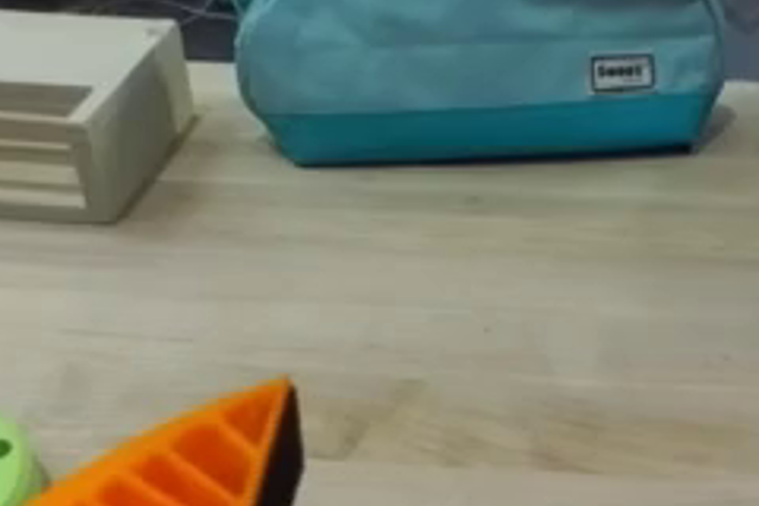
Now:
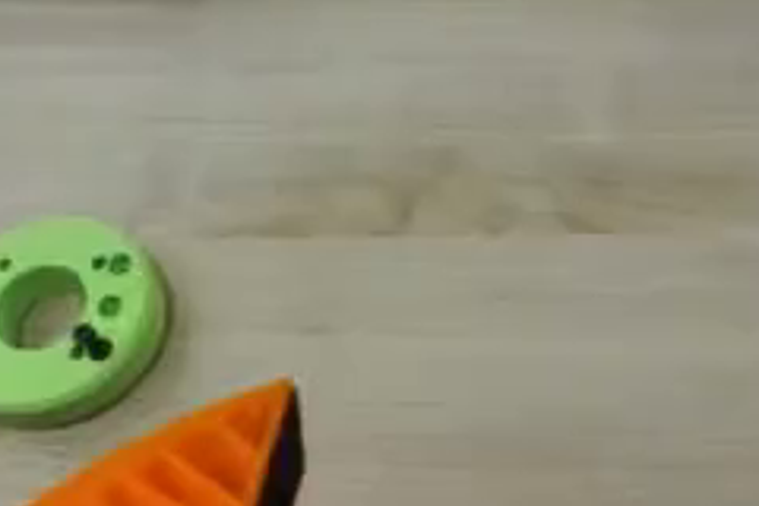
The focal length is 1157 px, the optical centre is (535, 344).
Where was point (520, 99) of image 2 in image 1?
[497, 342]
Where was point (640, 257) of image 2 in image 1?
[628, 501]
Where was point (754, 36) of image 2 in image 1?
[756, 306]
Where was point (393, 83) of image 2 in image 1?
[358, 319]
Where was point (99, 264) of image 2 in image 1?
out of view
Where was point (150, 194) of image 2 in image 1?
[56, 400]
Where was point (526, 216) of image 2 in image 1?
[495, 451]
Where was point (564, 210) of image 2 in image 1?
[540, 448]
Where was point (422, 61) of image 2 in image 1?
[393, 303]
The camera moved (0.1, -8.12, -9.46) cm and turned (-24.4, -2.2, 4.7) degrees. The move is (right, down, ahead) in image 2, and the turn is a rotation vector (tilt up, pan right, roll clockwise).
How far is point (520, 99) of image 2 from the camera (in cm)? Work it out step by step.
Same point in image 1: (497, 342)
Lens distortion: small
Corrected for the turn = (497, 342) rotated by (24.4, 2.2, -4.7) degrees = (519, -181)
Shift in y = -181 - 99 = -280 px
Pixels from centre = -181 - 344 = -525 px
Depth = (focal length * move down - pixels from centre * move ahead) / shift = (1157 * (-8.12) - (-525) * (-9.46)) / (-280) = (-9394.84 - 4966.5) / (-280) = -14361.34 / (-280) = 51.3 cm
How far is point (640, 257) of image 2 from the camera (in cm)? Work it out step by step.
Same point in image 1: (628, 501)
Lens distortion: small
Corrected for the turn = (628, 501) rotated by (24.4, 2.2, -4.7) degrees = (670, -13)
Shift in y = -13 - 257 = -270 px
Pixels from centre = -13 - 344 = -357 px
Depth = (focal length * move down - pixels from centre * move ahead) / shift = (1157 * (-8.12) - (-357) * (-9.46)) / (-270) = (-9394.84 - 3377.22) / (-270) = -12772.06 / (-270) = 47.3 cm
